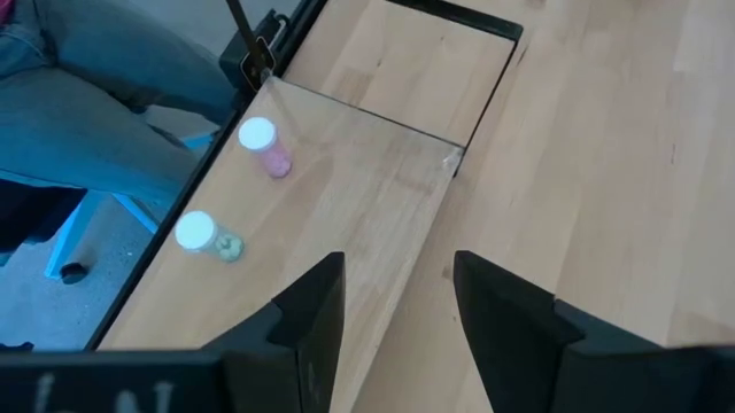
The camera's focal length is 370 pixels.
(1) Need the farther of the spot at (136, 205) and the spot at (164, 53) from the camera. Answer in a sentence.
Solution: The spot at (136, 205) is deeper.
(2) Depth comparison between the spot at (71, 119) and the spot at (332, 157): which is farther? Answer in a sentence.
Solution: That would be the spot at (71, 119).
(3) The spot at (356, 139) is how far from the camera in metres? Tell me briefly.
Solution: Around 0.330 meters.
